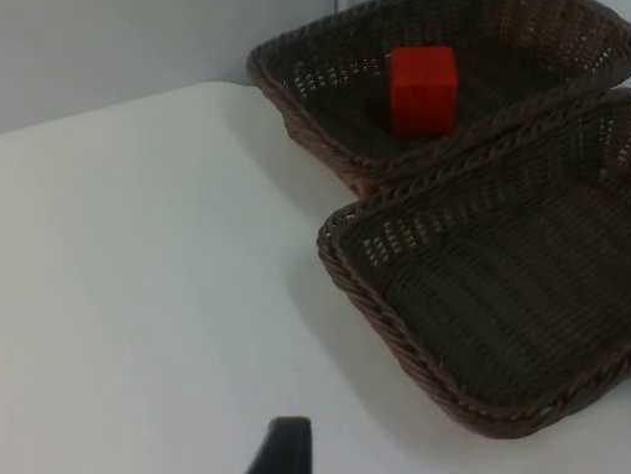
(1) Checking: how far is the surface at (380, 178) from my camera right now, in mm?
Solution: 524
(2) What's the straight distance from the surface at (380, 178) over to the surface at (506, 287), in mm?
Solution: 115
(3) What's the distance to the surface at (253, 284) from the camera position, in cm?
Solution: 55.5
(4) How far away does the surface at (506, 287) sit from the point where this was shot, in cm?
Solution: 52.6
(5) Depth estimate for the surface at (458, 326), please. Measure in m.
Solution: 0.506
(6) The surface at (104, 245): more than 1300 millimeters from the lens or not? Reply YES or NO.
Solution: NO
